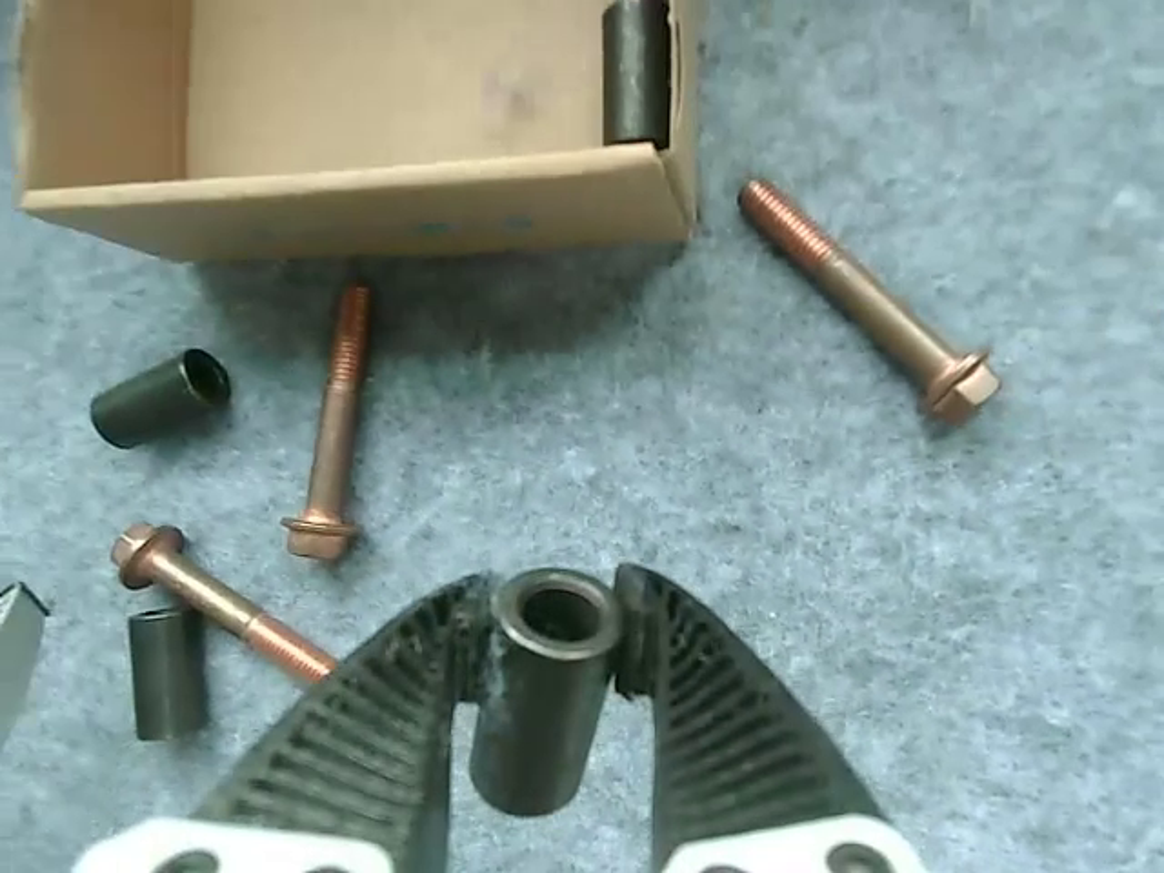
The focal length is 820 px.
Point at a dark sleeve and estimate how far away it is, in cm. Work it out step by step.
Location: (541, 715)
Endpoints: (482, 685), (605, 700)
Size in pixels = sqrt((605 - 482)^2 + (700 - 685)^2) = 124 px
True size: about 1.7 cm
Distance = focal length * true size / size in pixels = 820 * 1.7 / 124 = 11.2 cm
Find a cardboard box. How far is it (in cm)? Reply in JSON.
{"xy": [366, 202], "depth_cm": 17.9}
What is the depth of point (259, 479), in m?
0.235
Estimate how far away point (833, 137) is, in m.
0.197
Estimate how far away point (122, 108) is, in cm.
21.8
